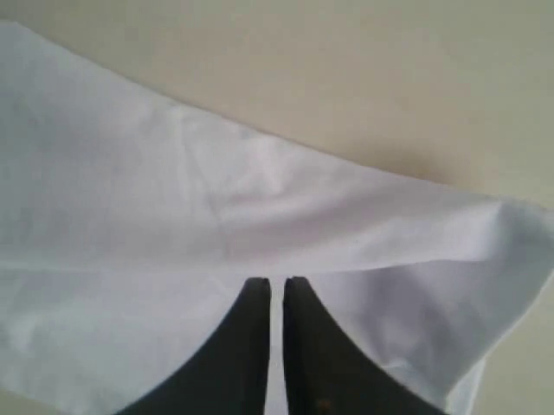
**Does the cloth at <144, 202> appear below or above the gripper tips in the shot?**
Above

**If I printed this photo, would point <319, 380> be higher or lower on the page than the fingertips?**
Lower

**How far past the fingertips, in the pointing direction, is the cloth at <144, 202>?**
About 119mm

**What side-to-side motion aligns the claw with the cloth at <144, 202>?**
Left 71mm

